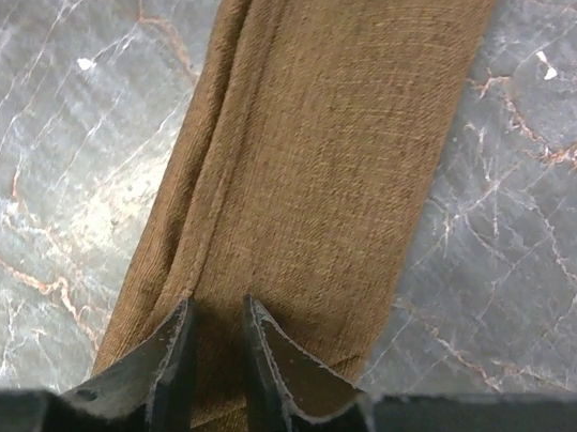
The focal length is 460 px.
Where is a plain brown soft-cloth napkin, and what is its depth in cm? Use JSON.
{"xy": [287, 206], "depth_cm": 15.3}
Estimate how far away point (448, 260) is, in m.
0.148
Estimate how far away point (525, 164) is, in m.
0.143
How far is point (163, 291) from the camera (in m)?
0.161
